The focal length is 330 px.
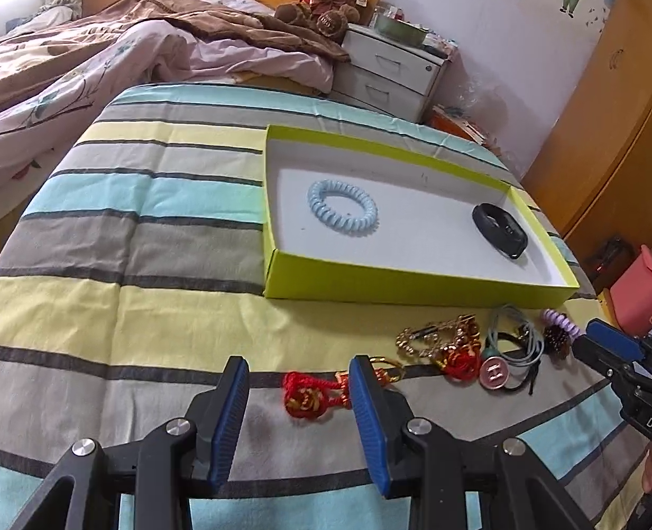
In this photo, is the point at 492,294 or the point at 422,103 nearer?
the point at 492,294

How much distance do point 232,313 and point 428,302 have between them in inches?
4.66

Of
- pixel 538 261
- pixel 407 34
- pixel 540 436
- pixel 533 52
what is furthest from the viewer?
pixel 533 52

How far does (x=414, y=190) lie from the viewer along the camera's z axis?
299 millimetres

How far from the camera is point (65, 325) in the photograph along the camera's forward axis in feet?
0.39

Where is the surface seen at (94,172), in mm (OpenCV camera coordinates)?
(-175, -74, 196)

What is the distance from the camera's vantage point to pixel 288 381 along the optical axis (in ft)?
0.44

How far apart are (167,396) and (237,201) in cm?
14.2

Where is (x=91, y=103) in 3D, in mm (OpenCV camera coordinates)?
(-395, -288, 401)

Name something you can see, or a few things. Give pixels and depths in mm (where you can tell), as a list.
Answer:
- purple coil hair tie (561, 320)
- lime-green tray (389, 280): 172 mm
- striped tablecloth (146, 239): 171 mm
- black wristband (499, 230): 273 mm
- red knotted charm (305, 396): 131 mm
- pale blue coil hair tie (342, 208)

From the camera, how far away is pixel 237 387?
0.311 feet

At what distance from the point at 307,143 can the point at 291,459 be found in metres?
0.23

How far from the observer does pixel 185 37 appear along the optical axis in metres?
0.62

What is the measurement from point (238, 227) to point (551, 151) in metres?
1.56

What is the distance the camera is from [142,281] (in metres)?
0.15

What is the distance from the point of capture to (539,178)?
122.8 centimetres

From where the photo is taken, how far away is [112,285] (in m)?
0.14

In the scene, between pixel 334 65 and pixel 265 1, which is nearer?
pixel 334 65
